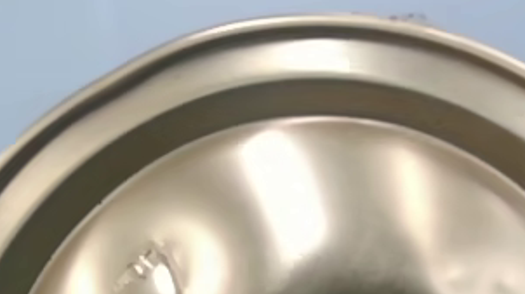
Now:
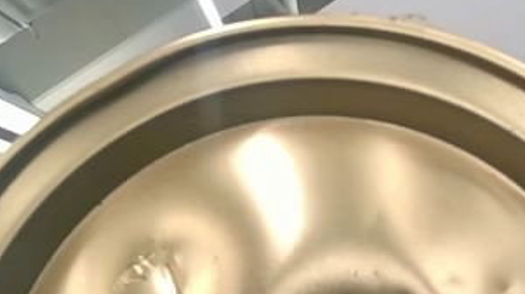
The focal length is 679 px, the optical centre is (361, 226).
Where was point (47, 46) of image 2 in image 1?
out of view
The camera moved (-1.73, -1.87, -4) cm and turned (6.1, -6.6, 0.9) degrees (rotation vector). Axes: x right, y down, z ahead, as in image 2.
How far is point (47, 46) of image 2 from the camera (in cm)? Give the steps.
Same point in image 1: out of view, so can't triangulate
Depth by eye: about 80.4 cm
